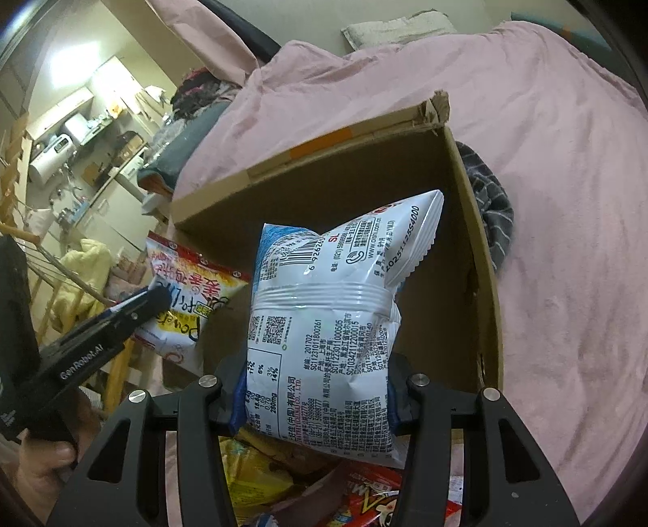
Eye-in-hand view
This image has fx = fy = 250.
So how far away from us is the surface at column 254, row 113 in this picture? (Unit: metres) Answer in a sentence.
In camera coordinates, the surface at column 254, row 113 has a depth of 0.578 m.
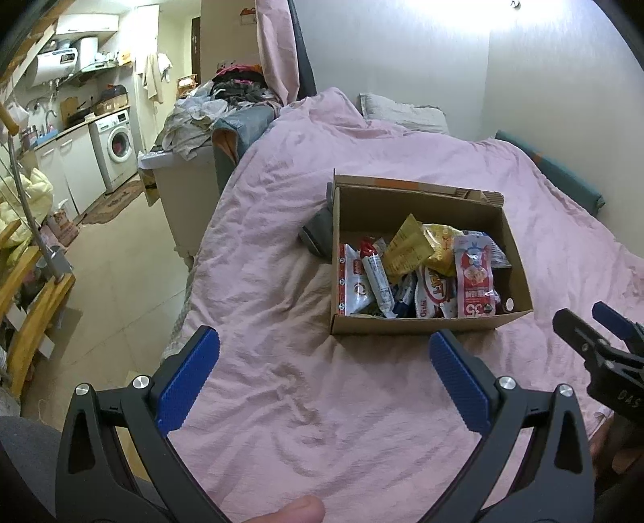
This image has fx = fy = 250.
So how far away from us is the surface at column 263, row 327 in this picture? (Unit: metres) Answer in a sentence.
In camera coordinates, the surface at column 263, row 327 has a depth of 0.306 m.
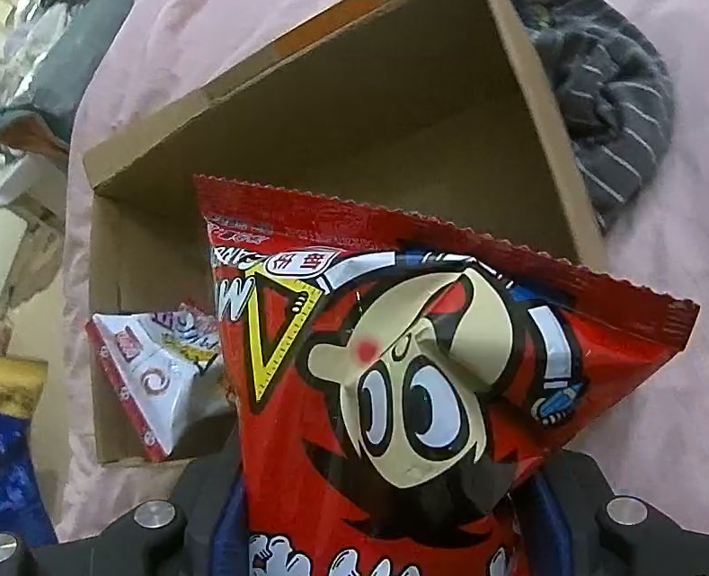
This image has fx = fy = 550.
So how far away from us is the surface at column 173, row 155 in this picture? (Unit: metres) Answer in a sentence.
In camera coordinates, the surface at column 173, row 155 has a depth of 0.313 m.
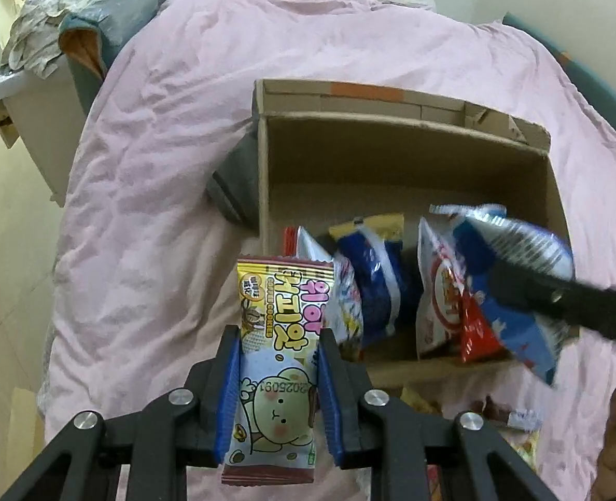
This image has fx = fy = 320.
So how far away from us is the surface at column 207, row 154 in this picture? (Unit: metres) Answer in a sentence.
In camera coordinates, the surface at column 207, row 154 has a depth of 0.357 m.
